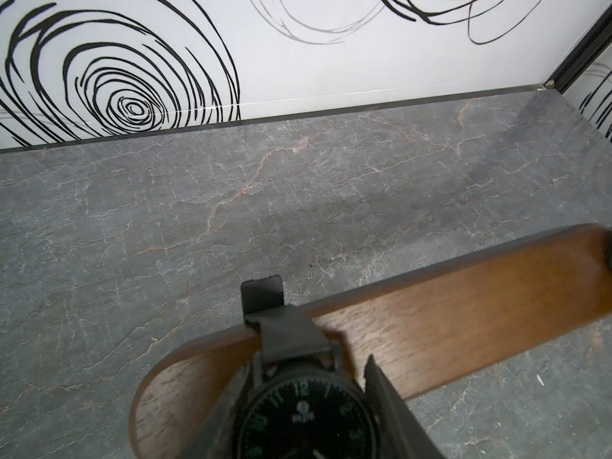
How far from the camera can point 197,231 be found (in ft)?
0.981

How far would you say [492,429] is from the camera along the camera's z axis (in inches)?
8.87

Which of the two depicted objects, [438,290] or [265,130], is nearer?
[438,290]

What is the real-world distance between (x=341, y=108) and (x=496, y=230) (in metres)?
0.284

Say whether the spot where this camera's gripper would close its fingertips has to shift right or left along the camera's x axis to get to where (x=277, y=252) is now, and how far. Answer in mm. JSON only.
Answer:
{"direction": "left", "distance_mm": 34}

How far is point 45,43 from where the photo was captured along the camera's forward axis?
0.289m

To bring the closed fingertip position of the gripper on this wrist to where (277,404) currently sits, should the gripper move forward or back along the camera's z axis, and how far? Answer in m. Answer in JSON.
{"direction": "back", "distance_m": 0.026}

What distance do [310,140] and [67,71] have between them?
309 mm

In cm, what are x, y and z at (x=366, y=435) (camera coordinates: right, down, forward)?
(1.7, 5.4, 7.1)

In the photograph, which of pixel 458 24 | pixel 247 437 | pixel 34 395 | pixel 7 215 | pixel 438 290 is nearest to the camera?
pixel 247 437

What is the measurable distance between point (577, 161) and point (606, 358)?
280 mm

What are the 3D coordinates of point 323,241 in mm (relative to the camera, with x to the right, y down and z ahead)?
(20, 14, 303)

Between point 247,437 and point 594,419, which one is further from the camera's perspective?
point 594,419

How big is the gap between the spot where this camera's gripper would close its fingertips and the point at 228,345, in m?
0.033

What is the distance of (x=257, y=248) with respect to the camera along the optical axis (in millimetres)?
294

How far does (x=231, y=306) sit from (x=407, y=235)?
0.218 metres

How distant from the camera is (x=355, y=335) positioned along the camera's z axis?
10.7cm

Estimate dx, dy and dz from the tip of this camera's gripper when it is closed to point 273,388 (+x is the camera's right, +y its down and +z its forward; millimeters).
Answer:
(-9, -11, -26)

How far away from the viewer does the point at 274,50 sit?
0.356 metres

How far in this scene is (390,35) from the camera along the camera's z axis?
376mm

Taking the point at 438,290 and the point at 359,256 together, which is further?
the point at 359,256

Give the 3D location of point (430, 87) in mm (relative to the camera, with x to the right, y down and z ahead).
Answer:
(223, -238, 460)

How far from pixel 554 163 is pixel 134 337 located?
59.1 centimetres

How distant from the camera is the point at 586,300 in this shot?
126 mm

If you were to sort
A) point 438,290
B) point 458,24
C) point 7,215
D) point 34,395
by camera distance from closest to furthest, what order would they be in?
1. point 438,290
2. point 34,395
3. point 7,215
4. point 458,24

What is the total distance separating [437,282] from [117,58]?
416mm

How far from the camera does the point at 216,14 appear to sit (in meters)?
0.309
